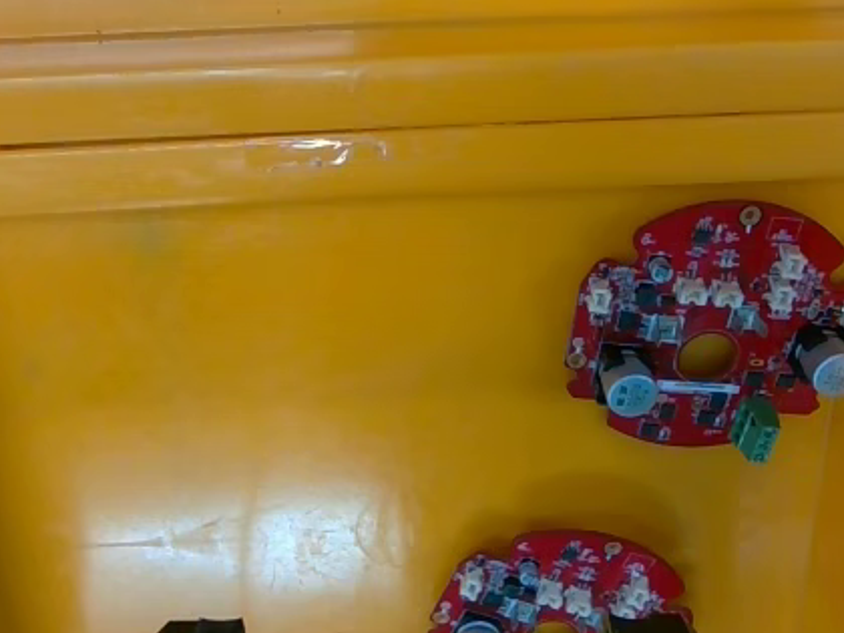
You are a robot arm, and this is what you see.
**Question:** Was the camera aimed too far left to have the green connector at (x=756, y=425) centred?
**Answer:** yes

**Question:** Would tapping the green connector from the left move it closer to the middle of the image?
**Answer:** no

